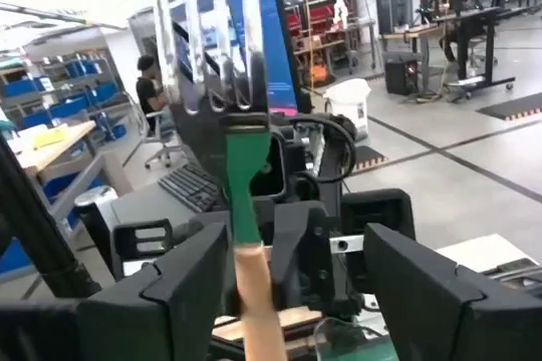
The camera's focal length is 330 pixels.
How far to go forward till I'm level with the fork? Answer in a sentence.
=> Measured along the approach axis, the fingertips are short of the fork by 0.8 centimetres.
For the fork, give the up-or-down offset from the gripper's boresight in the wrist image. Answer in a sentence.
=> In the tool frame, the up-or-down offset from the tool line to the fork is 4.3 centimetres up.
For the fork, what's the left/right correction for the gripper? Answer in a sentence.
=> For the fingers to line up with the fork, the hand should shift 2.6 centimetres to the left.
